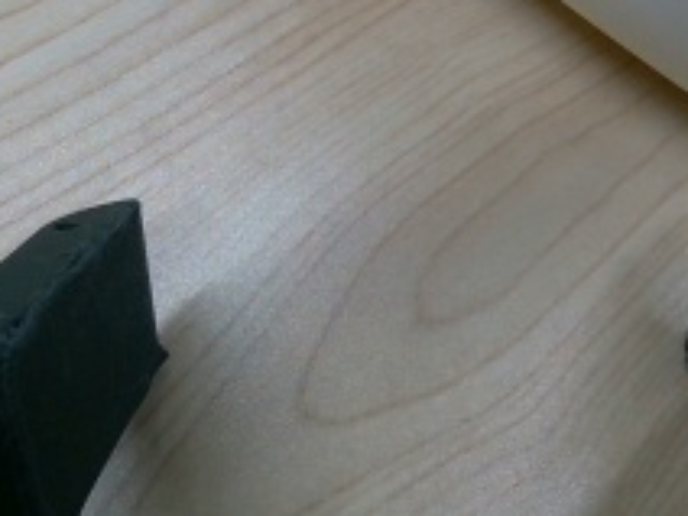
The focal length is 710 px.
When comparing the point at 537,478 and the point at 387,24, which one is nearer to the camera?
the point at 537,478

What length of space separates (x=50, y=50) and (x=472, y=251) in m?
0.085

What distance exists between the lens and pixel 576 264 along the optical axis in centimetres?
11.4

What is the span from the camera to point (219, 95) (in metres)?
0.128

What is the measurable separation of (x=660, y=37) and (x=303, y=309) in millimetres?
73

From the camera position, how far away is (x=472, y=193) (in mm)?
119

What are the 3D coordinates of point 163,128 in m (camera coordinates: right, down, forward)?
(-0.031, -0.023, 0.125)

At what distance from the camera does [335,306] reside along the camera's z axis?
111 mm

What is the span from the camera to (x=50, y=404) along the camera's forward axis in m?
0.067

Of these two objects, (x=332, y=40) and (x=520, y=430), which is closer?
(x=520, y=430)

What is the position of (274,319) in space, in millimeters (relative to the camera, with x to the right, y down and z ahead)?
(-11, 10, 110)

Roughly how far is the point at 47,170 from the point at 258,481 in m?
0.064

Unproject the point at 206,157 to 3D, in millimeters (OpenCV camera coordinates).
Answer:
(-23, -17, 122)

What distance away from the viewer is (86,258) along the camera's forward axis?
0.245ft

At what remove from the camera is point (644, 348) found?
10.8cm

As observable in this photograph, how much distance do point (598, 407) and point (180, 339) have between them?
65mm

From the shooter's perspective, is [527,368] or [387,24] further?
[387,24]

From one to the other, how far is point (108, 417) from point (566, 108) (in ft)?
0.305

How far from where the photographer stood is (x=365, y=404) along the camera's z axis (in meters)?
0.105

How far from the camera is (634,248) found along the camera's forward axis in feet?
0.376
